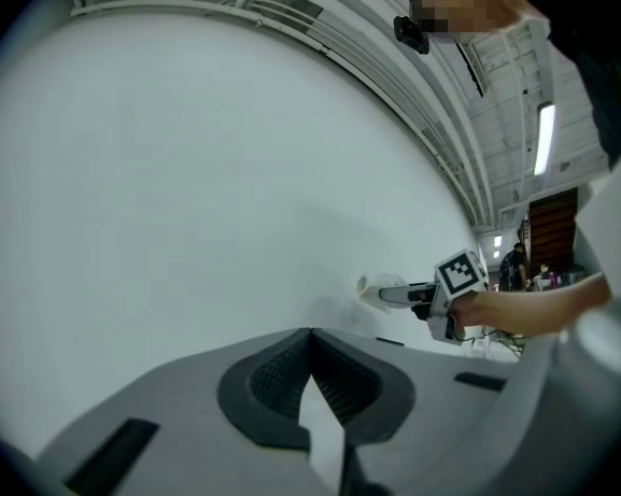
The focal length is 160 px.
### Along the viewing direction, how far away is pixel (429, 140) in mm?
1219 mm.

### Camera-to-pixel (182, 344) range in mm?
198 mm.

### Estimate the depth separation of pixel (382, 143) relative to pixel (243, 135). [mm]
411 mm.

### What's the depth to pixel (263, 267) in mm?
301 mm.

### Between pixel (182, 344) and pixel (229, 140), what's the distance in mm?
426 mm.

